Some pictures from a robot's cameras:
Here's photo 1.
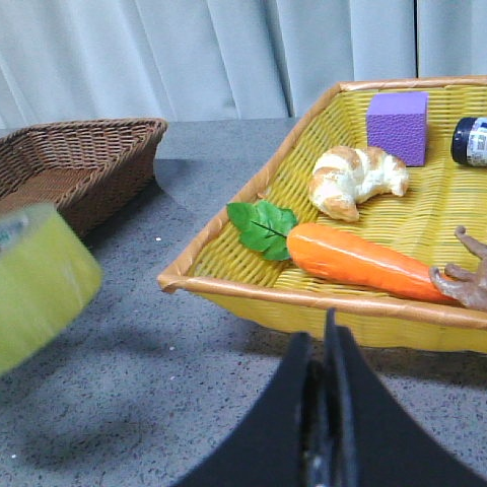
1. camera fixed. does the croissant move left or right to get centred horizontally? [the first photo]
left
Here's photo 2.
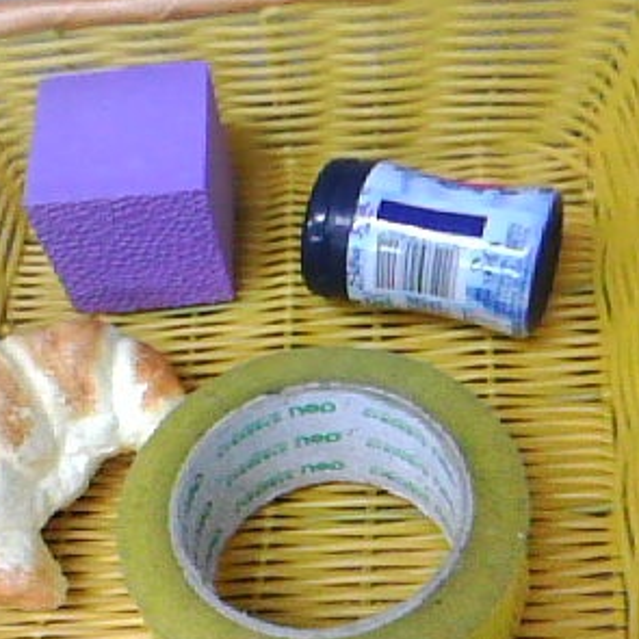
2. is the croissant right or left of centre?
left
